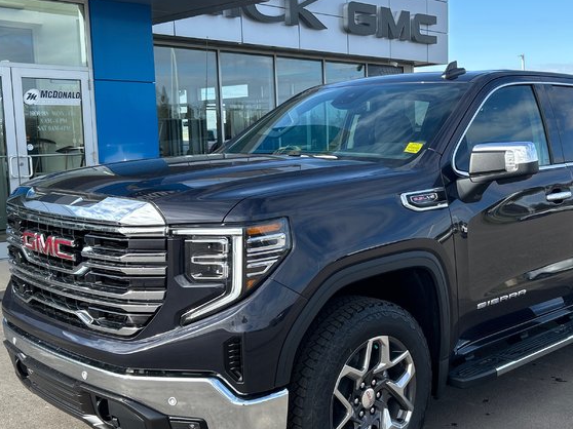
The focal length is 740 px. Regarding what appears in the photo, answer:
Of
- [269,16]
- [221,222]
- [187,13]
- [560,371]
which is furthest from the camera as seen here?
[269,16]

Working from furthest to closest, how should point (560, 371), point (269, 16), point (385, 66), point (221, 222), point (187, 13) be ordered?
point (385, 66)
point (269, 16)
point (187, 13)
point (560, 371)
point (221, 222)

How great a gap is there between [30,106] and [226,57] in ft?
18.6

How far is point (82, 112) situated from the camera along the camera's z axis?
10.3 m

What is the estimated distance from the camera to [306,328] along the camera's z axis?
2.94 meters

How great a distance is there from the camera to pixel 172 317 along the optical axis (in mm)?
2890

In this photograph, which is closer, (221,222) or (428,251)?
(221,222)

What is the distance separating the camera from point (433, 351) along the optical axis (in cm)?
356

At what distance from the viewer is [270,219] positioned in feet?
9.46

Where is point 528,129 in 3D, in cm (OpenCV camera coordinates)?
(143, -50, 425)

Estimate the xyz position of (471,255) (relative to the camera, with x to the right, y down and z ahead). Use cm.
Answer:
(93, 20, 363)

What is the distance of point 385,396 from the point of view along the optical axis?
330 centimetres

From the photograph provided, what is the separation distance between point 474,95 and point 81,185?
208cm

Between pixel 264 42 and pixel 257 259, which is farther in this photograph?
pixel 264 42

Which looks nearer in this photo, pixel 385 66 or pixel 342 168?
pixel 342 168

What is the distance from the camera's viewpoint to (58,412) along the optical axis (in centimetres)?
445

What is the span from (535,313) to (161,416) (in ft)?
7.57

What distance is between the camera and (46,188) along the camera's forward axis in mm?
3542

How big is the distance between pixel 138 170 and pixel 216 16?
34.6 ft

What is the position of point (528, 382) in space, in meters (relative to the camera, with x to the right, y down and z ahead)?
(1.56, 1.08, 4.61)

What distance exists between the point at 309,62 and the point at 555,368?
1228 centimetres

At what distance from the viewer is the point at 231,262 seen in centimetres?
283

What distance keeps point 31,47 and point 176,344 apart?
8097 millimetres
